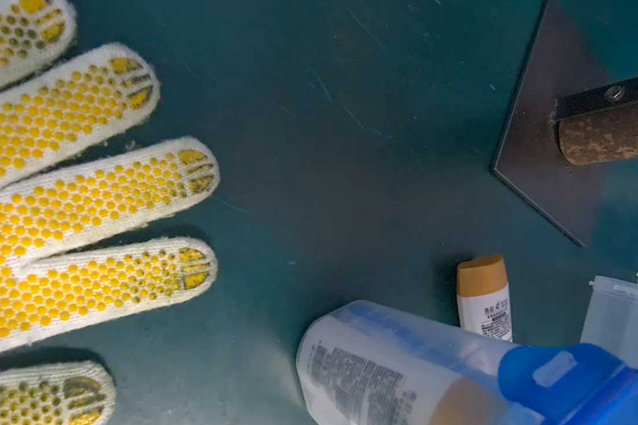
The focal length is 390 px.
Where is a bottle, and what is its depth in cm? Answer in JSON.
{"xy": [482, 276], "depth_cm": 25.8}
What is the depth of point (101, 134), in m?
0.163
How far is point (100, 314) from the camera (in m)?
0.167
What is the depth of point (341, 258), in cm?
22.8
